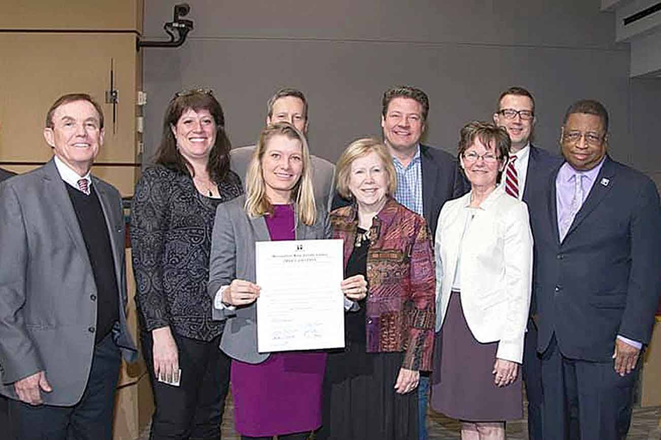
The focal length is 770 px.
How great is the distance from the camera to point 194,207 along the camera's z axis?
2656 millimetres

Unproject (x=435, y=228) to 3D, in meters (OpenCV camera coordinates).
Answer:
(0.44, 0.04, 3.19)

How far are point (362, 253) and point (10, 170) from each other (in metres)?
4.74

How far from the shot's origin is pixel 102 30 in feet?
21.1

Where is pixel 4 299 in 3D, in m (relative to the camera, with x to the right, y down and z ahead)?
(-0.99, 0.24, 2.34)

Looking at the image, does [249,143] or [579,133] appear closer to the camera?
[579,133]

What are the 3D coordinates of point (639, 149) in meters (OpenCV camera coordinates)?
(2.90, -0.66, 7.20)

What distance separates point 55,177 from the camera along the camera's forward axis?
2506 millimetres

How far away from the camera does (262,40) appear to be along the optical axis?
22.5 feet

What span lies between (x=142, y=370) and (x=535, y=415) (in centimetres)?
220

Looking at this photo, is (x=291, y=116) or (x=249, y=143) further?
(x=249, y=143)

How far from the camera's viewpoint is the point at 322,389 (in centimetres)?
273

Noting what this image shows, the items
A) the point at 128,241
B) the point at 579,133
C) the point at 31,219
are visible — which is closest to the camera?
the point at 31,219

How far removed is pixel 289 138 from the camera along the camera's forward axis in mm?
2625

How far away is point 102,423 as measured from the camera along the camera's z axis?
8.82 ft

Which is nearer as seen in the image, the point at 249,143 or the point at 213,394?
the point at 213,394

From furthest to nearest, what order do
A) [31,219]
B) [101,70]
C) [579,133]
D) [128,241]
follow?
[101,70]
[128,241]
[579,133]
[31,219]

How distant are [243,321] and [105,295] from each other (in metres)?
0.47

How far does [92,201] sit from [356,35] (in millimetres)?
4709

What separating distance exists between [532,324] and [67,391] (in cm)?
182

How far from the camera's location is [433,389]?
9.71 feet

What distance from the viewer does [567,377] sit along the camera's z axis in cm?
301

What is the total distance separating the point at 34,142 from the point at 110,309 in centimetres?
434
